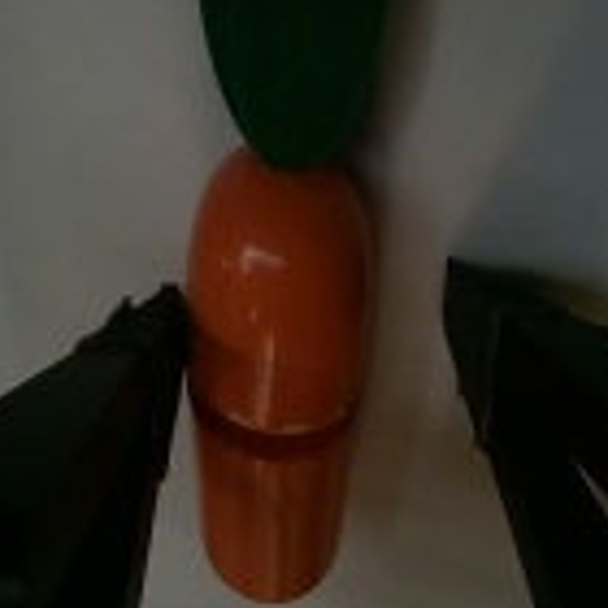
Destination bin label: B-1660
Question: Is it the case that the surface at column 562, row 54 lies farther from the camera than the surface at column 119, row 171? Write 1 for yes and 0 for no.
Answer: 0

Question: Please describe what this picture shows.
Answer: The picture shows a glossy orange toy carrot with a green top lying on a pale surface between two dark gripper fingers.

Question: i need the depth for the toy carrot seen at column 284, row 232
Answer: 5.3 inches

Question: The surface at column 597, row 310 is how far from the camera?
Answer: 5.9 inches

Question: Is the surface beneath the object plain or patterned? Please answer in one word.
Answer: Plain

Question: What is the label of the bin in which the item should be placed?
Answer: B-1660

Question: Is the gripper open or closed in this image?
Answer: The gripper is open.

